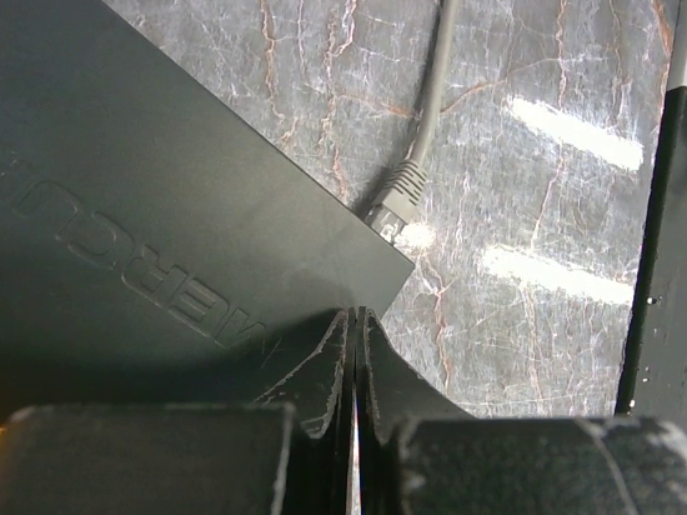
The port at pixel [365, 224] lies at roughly 157 mm from the camera.
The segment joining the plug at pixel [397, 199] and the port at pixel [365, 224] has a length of 22 mm.
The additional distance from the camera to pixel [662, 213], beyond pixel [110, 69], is 119 mm.
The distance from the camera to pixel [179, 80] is 135 mm.
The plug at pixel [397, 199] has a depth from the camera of 172 mm.
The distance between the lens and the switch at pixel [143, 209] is 133 mm.
